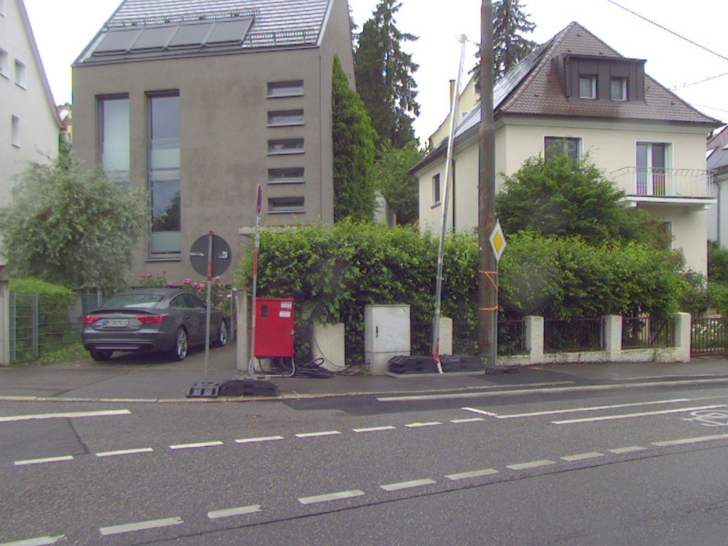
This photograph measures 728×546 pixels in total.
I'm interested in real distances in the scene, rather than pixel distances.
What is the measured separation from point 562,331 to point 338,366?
614 centimetres

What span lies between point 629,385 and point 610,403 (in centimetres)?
231

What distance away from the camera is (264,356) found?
11091 mm

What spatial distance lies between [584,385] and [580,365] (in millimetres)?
2578

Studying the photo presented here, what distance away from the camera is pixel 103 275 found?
14.9 meters

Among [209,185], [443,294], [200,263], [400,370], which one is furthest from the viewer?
[209,185]

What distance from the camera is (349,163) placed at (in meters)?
21.3

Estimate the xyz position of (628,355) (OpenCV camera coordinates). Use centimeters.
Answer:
(622, 187, 1512)

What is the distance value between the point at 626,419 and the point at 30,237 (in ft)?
42.7

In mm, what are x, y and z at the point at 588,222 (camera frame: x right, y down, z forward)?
(6455, -1399, 18614)

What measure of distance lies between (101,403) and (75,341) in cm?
633

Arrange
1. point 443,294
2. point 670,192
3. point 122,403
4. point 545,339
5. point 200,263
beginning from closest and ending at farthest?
point 122,403 < point 200,263 < point 443,294 < point 545,339 < point 670,192

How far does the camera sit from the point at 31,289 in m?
12.2

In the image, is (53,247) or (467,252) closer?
(467,252)

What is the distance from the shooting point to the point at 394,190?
40579 mm

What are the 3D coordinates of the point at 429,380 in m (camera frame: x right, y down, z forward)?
(1.07, 1.71, 10.37)

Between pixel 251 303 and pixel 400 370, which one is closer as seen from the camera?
pixel 251 303

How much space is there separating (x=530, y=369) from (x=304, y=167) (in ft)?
30.5

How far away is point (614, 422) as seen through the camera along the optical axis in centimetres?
766

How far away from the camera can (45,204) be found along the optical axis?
48.8 feet

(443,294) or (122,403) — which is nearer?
(122,403)

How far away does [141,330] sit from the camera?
11460 millimetres

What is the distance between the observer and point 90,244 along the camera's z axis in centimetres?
1440
